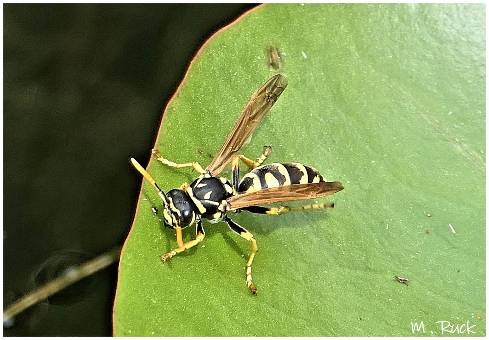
How wide do my fingers need to spread to hold the blurred twig at pixel <62, 283>?
Answer:
0.1 cm
Give me the range from the camera to the green leaf at pixel <360, 141>.
(A) 9.4 cm
(B) 5.5 cm
Answer:
B
